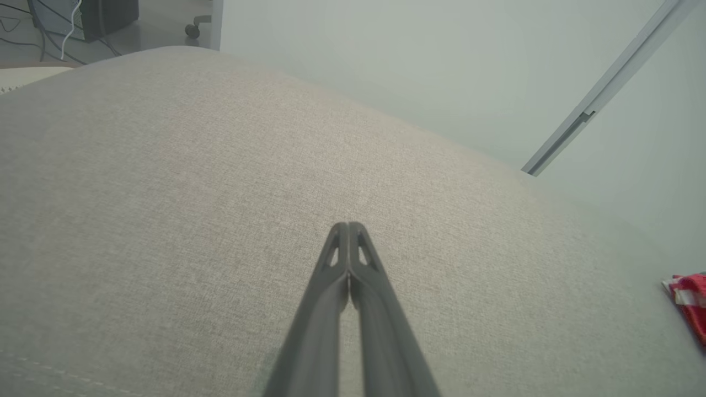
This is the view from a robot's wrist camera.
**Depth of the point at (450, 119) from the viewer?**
75.2 cm

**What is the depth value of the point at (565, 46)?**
61.0 cm

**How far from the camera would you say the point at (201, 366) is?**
14.2 cm

